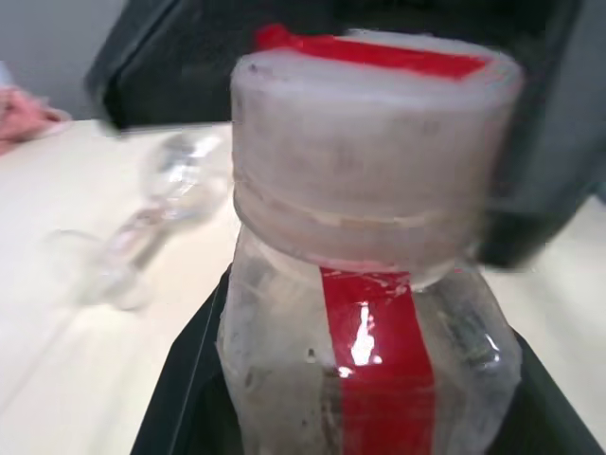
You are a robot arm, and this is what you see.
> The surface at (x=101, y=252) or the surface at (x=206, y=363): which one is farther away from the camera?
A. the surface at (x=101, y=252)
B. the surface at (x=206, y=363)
A.
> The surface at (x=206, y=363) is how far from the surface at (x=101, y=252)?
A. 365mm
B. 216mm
B.
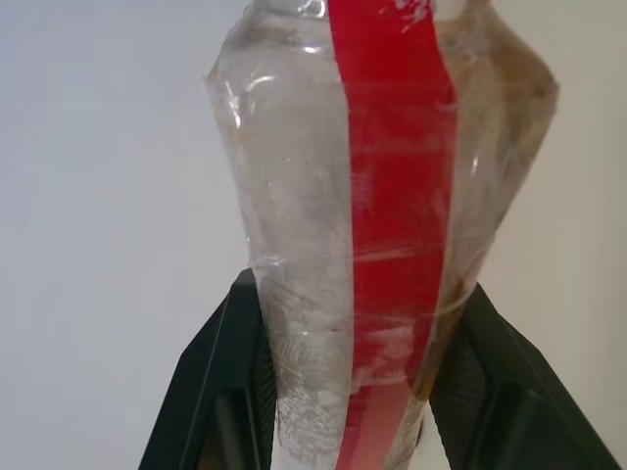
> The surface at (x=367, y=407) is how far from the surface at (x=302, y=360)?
16mm.
